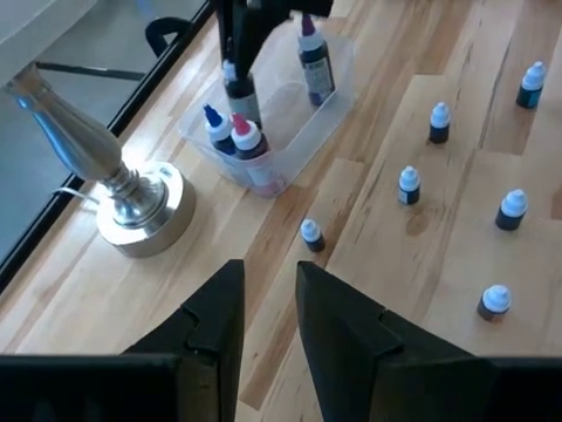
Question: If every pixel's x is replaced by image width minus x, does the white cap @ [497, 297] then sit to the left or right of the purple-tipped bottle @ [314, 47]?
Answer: left

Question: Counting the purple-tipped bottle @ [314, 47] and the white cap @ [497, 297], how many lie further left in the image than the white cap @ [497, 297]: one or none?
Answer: one

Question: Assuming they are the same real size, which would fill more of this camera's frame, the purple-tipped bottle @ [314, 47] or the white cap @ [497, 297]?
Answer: the white cap

